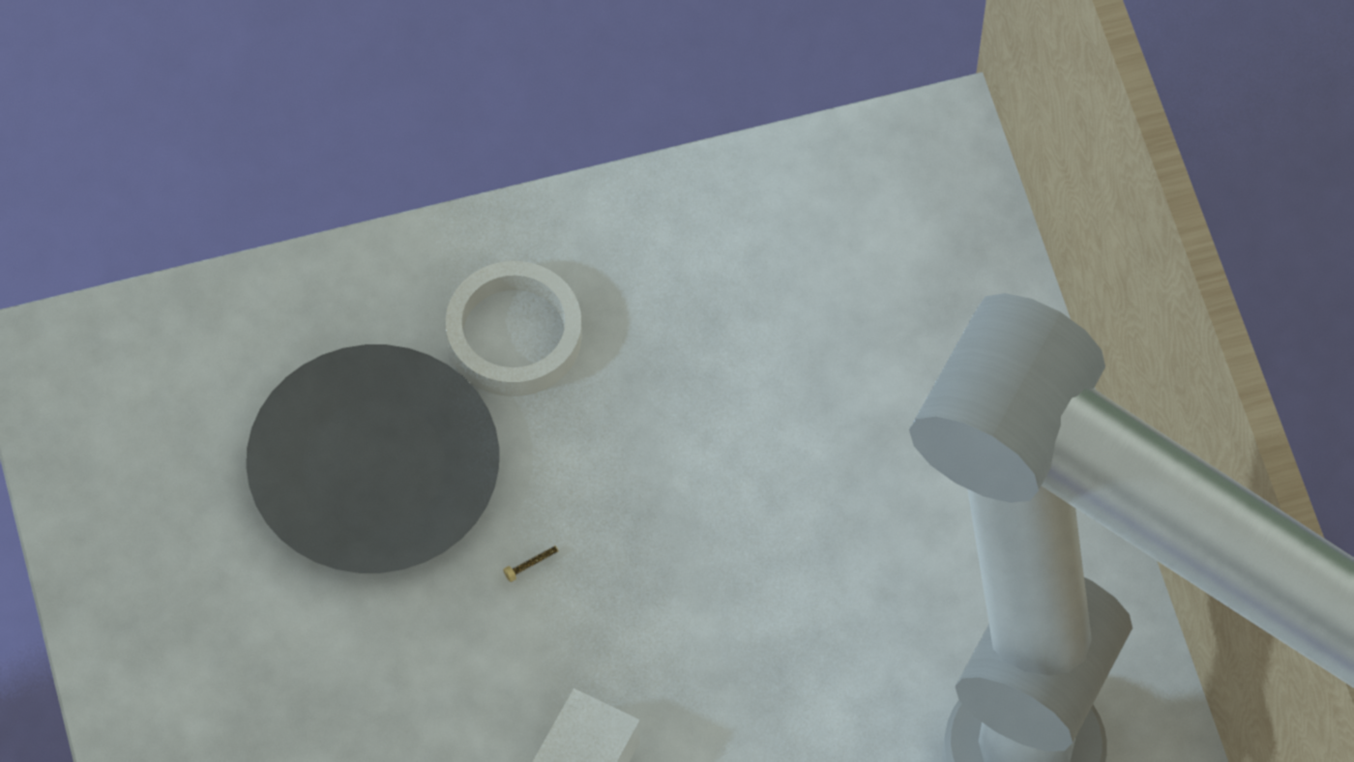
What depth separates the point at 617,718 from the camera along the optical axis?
10.842 feet

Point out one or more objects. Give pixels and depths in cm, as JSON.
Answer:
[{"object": "plate", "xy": [372, 458], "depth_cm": 343.5}]

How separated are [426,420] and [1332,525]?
120.9 cm

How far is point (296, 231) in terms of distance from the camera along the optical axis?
14.706ft

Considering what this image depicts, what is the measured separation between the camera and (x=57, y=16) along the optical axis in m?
4.583

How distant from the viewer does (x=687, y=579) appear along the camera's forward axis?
340.0 cm

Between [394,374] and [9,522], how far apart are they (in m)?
0.987

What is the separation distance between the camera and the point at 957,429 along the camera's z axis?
9.288 feet

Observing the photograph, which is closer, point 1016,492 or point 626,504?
point 1016,492

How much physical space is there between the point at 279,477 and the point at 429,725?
22.0 cm

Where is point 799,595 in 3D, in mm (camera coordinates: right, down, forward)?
(88, 154, 3396)

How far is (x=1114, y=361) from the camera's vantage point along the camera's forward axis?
3387 mm

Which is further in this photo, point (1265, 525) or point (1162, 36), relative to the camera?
point (1162, 36)

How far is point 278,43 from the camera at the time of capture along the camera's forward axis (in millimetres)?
4573

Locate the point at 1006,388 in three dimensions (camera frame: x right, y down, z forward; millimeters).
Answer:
(198, 4, 2829)

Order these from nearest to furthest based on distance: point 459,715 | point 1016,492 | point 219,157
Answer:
point 1016,492
point 459,715
point 219,157

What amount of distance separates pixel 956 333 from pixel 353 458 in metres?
0.456

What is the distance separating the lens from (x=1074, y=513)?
298.4 centimetres
